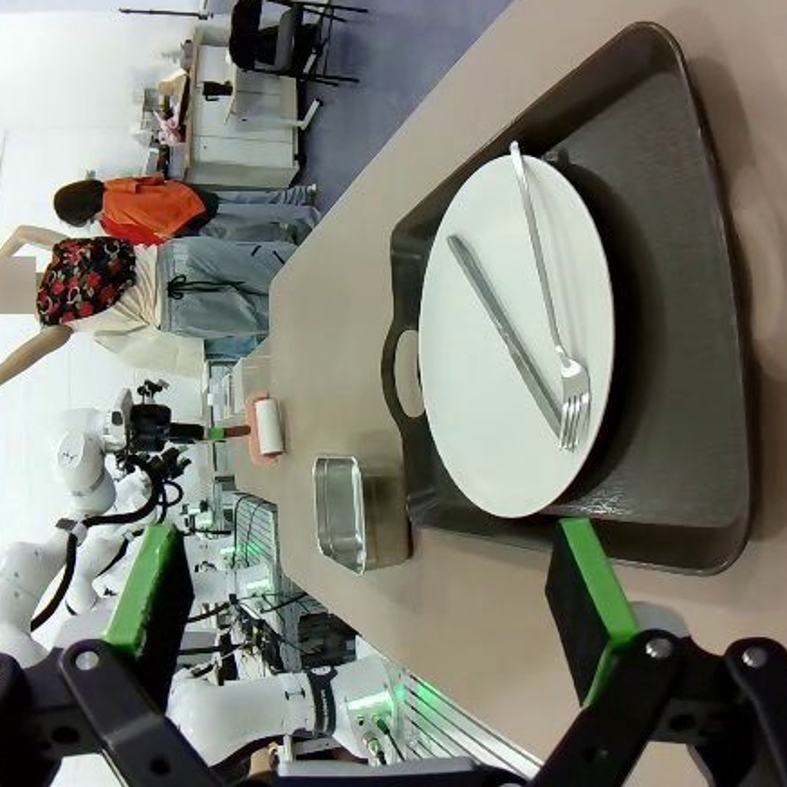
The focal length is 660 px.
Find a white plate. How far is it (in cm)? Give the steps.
Position in the image: (495, 443)
Endpoints: (517, 185), (517, 515)
Apparent size = 515 - 185 = 330 px
True size ≈ 23.2 cm
Distance from the camera = focal length * true size / apparent size = 660 * 23.2 / 330 = 46.4 cm
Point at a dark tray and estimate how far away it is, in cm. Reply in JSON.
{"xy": [663, 484], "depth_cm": 34.0}
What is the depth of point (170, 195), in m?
3.684
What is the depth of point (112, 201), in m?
3.538
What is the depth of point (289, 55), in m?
3.239
